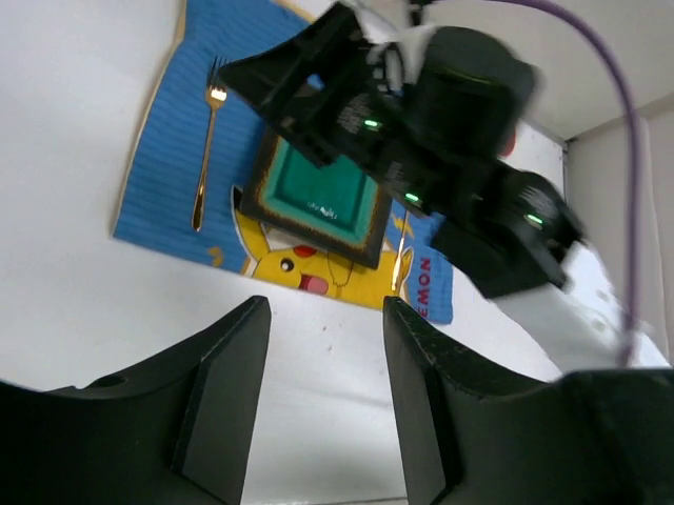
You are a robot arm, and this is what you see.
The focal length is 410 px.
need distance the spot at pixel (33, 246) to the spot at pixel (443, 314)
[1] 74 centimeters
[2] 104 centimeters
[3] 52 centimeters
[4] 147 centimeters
[3] 52 centimeters

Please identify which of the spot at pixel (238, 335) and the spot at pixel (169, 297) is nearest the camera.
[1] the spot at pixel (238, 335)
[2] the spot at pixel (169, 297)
[1] the spot at pixel (238, 335)

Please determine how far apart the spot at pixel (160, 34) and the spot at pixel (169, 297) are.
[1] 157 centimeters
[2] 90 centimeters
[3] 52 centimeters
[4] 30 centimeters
[4] 30 centimeters

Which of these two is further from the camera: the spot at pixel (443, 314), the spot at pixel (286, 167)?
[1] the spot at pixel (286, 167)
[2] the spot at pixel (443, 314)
[2] the spot at pixel (443, 314)

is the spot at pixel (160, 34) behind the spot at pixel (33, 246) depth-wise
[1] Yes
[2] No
[1] Yes

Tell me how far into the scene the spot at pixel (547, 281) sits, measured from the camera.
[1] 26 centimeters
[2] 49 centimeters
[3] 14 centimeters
[1] 26 centimeters

